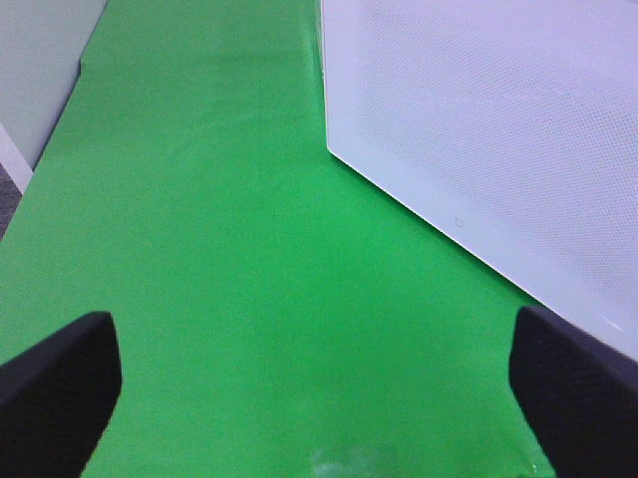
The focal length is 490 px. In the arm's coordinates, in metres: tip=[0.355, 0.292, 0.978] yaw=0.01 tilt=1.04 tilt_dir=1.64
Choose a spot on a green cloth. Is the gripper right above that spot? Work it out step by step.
Green cloth: pixel (309, 333)
Where the gripper would land: below the picture
Offset right in the picture ≈ -0.024 m
Offset up in the picture ≈ 0.130 m
Picture right, in the arm's axes = (cos(yaw), sin(yaw)) = (cos(0.01), sin(0.01)) = (1.000, 0.010)
Picture up, in the arm's axes = (-sin(yaw), cos(yaw)) = (-0.010, 1.000)
Move = offset right × picture right + offset up × picture up = -0.024 × (1.000, 0.010) + 0.130 × (-0.010, 1.000) = (-0.025, 0.130) m
New position = tip + move = (0.355, 0.292) + (-0.025, 0.130) = (0.330, 0.422) m
Length of the move = √((-0.025)² + 0.130²) = 0.132 m
Lined up (within 0.02 m)? 0.132 ≥ 0.02, so no
